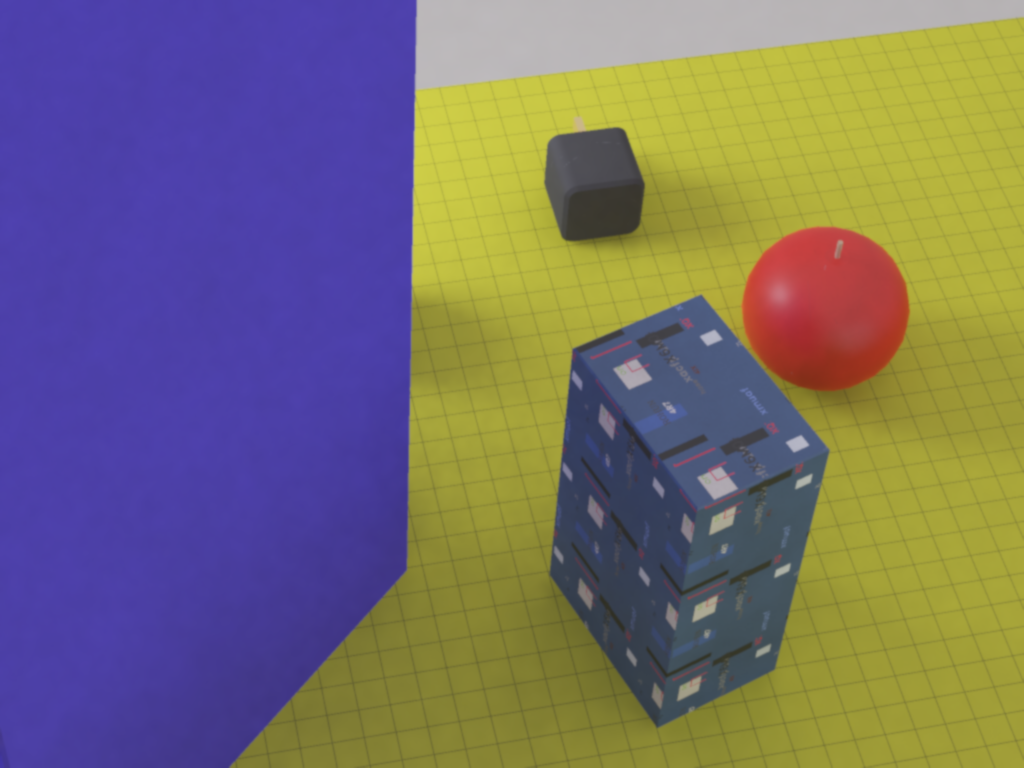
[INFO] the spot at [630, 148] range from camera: 118.3 cm
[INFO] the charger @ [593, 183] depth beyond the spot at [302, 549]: 22.2 cm
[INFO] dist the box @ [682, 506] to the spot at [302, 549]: 16.0 cm
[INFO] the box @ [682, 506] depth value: 89.5 cm
